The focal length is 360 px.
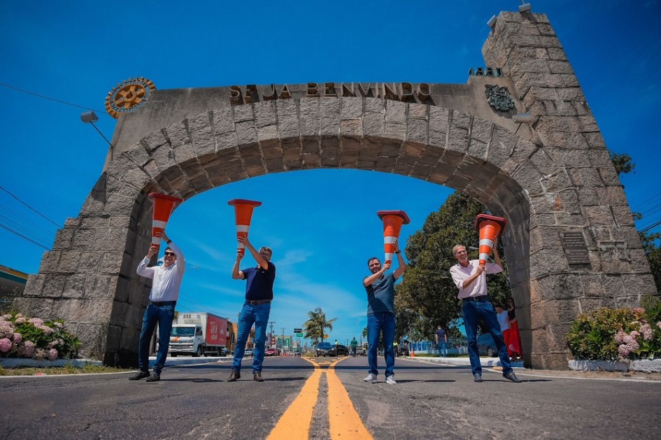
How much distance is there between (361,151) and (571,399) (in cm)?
672

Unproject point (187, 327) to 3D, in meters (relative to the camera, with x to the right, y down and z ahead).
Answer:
(-9.38, 7.08, 23.47)

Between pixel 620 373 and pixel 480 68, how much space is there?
736cm

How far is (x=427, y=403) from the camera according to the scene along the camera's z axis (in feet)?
8.43

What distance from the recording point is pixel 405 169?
359 inches

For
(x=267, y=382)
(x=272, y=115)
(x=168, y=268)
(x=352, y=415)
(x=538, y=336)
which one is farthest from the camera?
(x=272, y=115)

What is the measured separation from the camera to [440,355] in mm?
24703

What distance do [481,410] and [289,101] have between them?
24.8 ft

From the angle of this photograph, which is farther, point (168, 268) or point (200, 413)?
point (168, 268)

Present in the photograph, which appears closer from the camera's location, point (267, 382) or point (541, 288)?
point (267, 382)

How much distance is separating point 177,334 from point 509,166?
22387 mm

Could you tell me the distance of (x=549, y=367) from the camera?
6.36 meters

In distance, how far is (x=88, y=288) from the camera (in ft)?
22.4

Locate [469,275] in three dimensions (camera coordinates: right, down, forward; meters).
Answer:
(1.88, 0.76, 4.82)

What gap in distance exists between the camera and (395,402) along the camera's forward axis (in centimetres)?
265

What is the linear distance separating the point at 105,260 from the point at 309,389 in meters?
5.67

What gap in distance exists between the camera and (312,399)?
2676 millimetres

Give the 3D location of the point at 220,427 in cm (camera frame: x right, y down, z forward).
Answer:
(-55, 103, 177)

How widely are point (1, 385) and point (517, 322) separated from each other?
8.38 metres

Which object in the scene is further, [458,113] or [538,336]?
[458,113]

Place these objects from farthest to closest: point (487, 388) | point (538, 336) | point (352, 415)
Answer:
point (538, 336)
point (487, 388)
point (352, 415)

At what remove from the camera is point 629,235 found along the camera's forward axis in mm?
7156

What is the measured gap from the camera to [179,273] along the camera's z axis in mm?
5113
